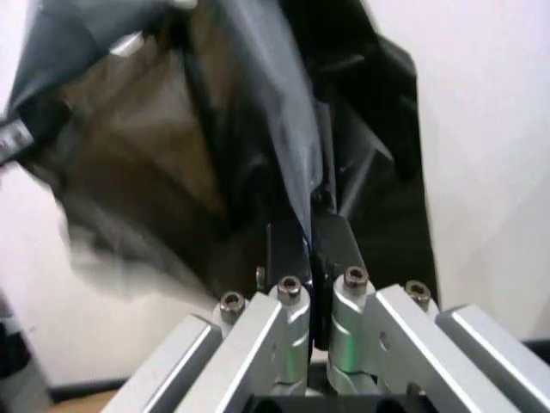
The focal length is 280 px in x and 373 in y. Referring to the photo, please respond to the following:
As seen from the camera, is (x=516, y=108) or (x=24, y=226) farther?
(x=24, y=226)

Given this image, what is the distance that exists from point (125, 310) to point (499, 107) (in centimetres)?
74.0

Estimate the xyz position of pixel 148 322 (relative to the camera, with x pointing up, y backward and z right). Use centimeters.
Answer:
(-18.9, -62.2, -27.5)

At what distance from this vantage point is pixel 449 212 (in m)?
0.443

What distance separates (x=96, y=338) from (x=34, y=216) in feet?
0.816

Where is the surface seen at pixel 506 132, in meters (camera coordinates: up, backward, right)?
(0.082, -0.396, 0.337)

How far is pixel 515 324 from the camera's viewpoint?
48.0 cm

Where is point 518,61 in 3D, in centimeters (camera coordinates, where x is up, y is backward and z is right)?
(14.7, -37.0, 33.1)

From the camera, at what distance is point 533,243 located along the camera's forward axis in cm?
43.6

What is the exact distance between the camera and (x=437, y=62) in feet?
1.263

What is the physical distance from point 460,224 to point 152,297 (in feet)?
1.940

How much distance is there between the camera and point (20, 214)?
0.587m

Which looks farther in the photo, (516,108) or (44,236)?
(44,236)

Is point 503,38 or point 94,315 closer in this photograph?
point 503,38

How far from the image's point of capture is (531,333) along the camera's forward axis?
48.0 centimetres

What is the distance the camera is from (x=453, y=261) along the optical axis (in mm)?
465

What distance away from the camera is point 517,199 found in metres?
0.420

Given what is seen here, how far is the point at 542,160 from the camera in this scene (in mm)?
399

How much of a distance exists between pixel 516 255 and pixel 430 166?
18.5cm

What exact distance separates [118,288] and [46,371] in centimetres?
35.0

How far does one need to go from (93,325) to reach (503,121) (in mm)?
847
